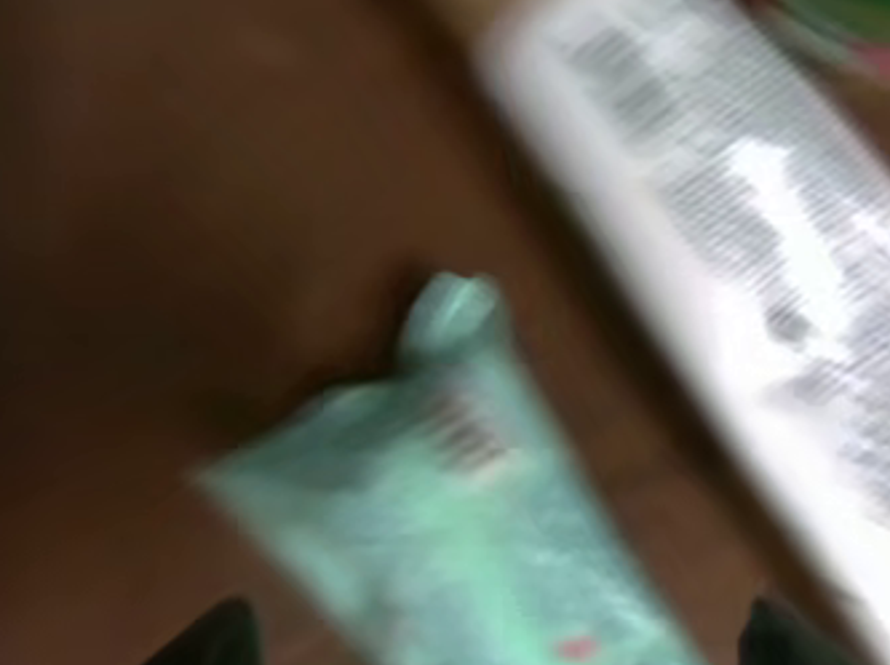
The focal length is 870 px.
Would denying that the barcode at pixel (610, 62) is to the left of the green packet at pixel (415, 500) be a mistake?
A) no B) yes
A
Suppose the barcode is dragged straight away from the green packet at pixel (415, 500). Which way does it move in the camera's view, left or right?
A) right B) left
A
